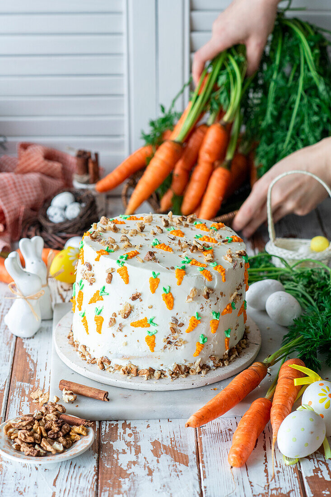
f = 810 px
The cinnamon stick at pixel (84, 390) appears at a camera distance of eighty-seven centimetres.
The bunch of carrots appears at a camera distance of one hundred thirty-one centimetres.
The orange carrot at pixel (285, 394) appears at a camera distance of eighty-four centimetres.
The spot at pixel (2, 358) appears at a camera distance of ninety-six centimetres.
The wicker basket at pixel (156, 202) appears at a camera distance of one hundred thirty-nine centimetres.
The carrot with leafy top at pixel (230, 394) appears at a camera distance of eighty-five centimetres.
